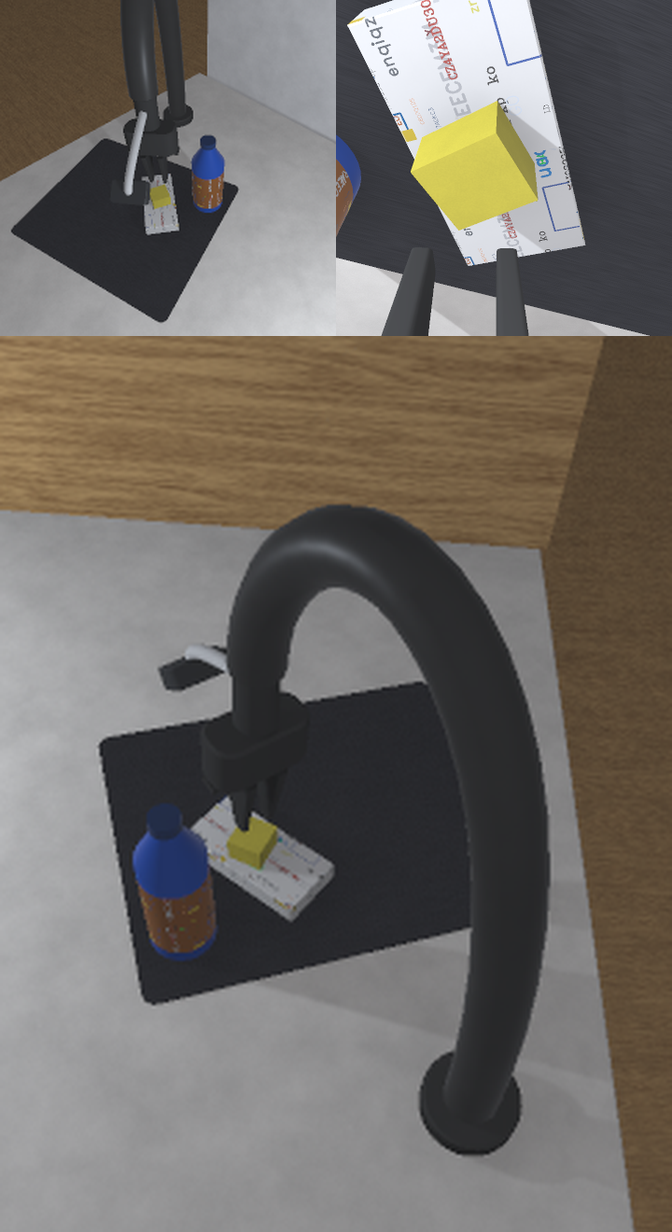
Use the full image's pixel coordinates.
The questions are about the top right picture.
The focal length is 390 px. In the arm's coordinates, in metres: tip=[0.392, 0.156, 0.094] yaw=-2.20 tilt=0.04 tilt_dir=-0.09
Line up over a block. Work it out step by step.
Block: pixel (476, 167)
Where the gripper would land: (472, 199)
Offset right in the picture ~ 0.002 m
Offset up in the picture ~ 0.018 m
Picture right, in the arm's axes = (cos(yaw), sin(yaw)) = (cos(-2.20), sin(-2.20)) = (-0.589, -0.808)
Picture up, in the arm's axes = (-sin(yaw), cos(yaw)) = (0.808, -0.589)
Move = offset right * picture right + offset up * picture up = 0.002 * (-0.589, -0.808) + 0.018 * (0.808, -0.589) = (0.013, -0.012) m
Goal = tip + move = (0.392, 0.156) + (0.013, -0.012) = (0.405, 0.144) m
Distance to move = sqrt(0.013**2 + (-0.012)**2) = 0.018 m
Already lined up (within 0.02 m)? 0.018 < 0.02, so yes
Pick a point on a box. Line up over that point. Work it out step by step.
Box: pixel (463, 77)
Where the gripper would land: (472, 199)
Offset right in the picture ~ -0.005 m
Offset up in the picture ~ 0.044 m
Picture right, in the arm's axes = (cos(yaw), sin(yaw)) = (cos(-2.20), sin(-2.20)) = (-0.589, -0.808)
Picture up, in the arm's axes = (-sin(yaw), cos(yaw)) = (0.808, -0.589)
Move = offset right * picture right + offset up * picture up = -0.005 * (-0.589, -0.808) + 0.044 * (0.808, -0.589) = (0.038, -0.022) m
Goal = tip + move = (0.392, 0.156) + (0.038, -0.022) = (0.430, 0.134) m
Distance to move = sqrt(0.038**2 + (-0.022)**2) = 0.044 m
Already lined up (within 0.02 m)? 0.044 >= 0.02, so no
